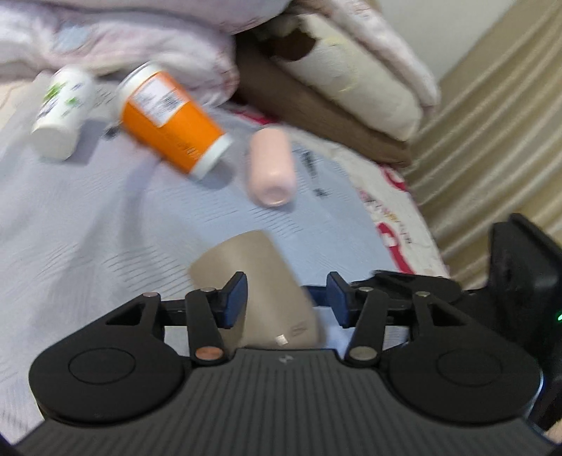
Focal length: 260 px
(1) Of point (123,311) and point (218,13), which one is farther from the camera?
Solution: point (218,13)
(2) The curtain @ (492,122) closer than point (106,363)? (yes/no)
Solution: no
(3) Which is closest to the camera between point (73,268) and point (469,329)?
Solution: point (469,329)
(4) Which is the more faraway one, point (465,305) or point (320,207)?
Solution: point (320,207)
